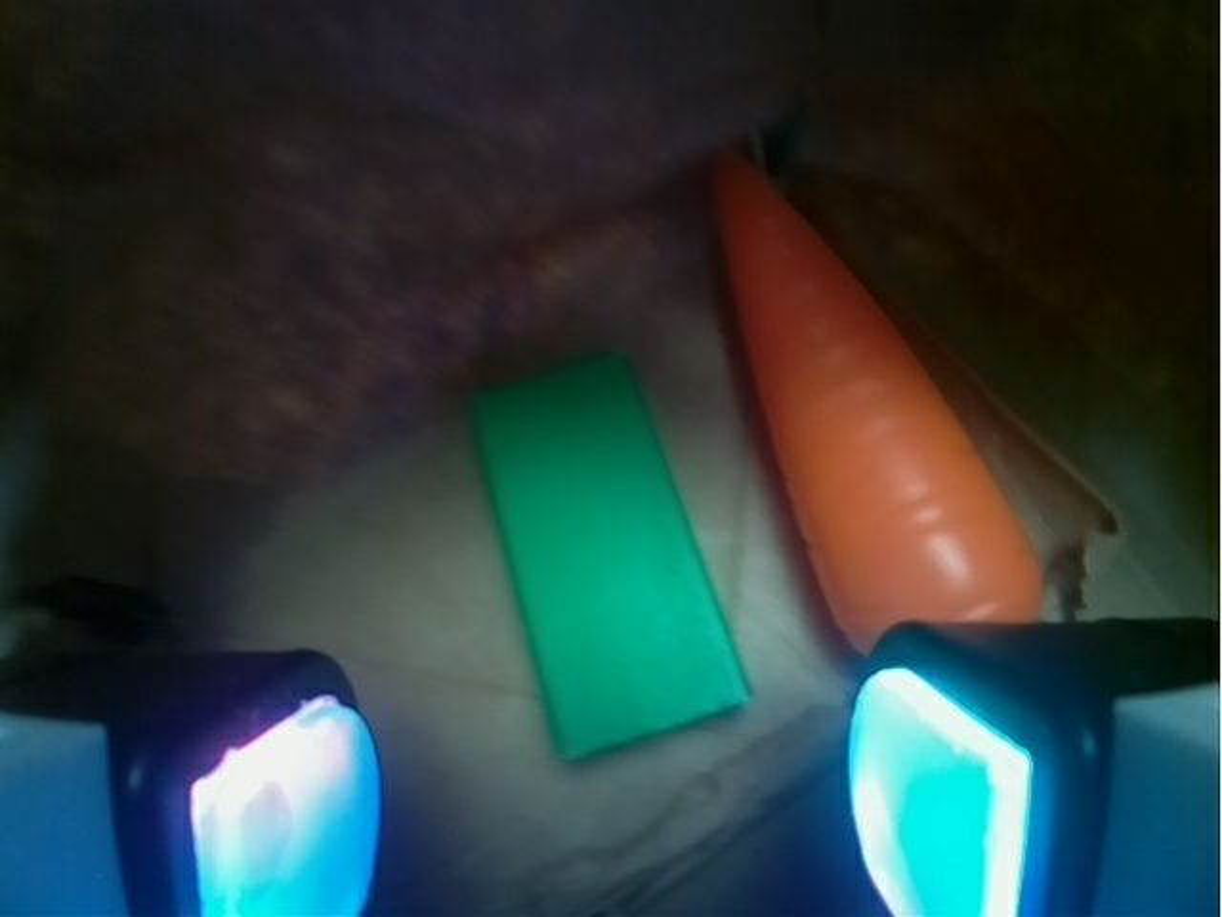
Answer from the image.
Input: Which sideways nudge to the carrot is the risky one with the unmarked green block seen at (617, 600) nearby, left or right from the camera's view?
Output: left
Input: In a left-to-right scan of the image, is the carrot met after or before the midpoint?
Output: after
